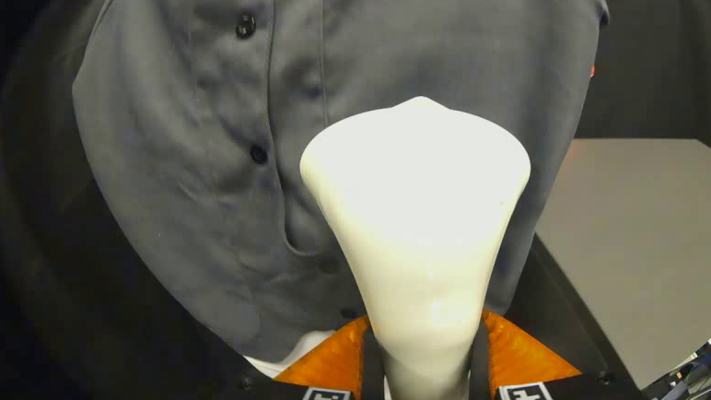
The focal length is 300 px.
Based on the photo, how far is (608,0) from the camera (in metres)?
0.447

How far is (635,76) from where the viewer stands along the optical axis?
0.595 meters

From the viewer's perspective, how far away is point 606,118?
0.708 meters

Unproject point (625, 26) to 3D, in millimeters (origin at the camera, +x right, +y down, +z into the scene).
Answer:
(853, -682, 489)

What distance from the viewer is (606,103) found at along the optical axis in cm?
67.8

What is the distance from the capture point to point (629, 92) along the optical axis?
0.638 metres

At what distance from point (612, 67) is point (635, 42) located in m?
0.185

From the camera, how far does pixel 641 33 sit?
48.6 centimetres

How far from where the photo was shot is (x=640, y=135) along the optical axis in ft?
2.380

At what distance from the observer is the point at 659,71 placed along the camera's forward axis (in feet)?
1.815

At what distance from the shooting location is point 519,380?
0.074m

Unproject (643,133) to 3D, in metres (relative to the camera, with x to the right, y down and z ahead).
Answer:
(1.107, -0.297, 0.718)

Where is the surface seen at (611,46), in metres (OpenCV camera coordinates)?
(0.790, -0.581, 0.551)
